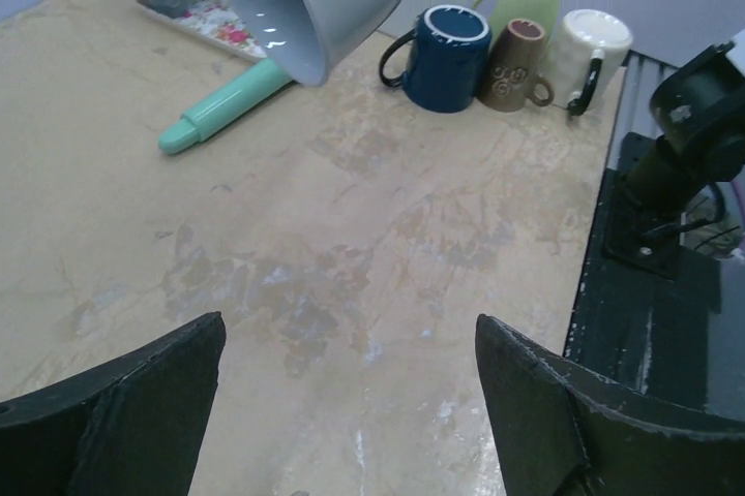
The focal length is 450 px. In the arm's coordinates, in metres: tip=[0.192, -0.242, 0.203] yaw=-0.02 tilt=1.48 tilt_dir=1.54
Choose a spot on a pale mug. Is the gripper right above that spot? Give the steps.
Pale mug: pixel (328, 21)
Spot straight below the gripper: (333, 453)
Offset right in the image ≈ -0.014 m
Offset up in the image ≈ 0.100 m
Image right, in the arm's axes = (cos(yaw), sin(yaw)) = (cos(-0.02), sin(-0.02)) = (1.000, -0.020)
Image up, in the arm's axes = (-sin(yaw), cos(yaw)) = (0.020, 1.000)
Move = offset right × image right + offset up × image up = -0.014 × (1.000, -0.020) + 0.100 × (0.020, 1.000) = (-0.012, 0.100) m
New position = tip + move = (0.192, -0.242) + (-0.012, 0.100) = (0.180, -0.142) m
Length of the move = √((-0.012)² + 0.100²) = 0.101 m
Lined up (within 0.02 m)? 0.101 ≥ 0.02, so no
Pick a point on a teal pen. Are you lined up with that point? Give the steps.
Teal pen: pixel (212, 114)
Spot straight below the gripper: (333, 453)
Offset right in the image ≈ -0.135 m
Offset up in the image ≈ 0.298 m
Image right, in the arm's axes = (cos(yaw), sin(yaw)) = (cos(-0.02), sin(-0.02)) = (1.000, -0.020)
Image up, in the arm's axes = (-sin(yaw), cos(yaw)) = (0.020, 1.000)
Move = offset right × image right + offset up × image up = -0.135 × (1.000, -0.020) + 0.298 × (0.020, 1.000) = (-0.129, 0.301) m
New position = tip + move = (0.192, -0.242) + (-0.129, 0.301) = (0.063, 0.059) m
Length of the move = √((-0.129)² + 0.301²) = 0.327 m
Lined up (within 0.02 m)? 0.327 ≥ 0.02, so no
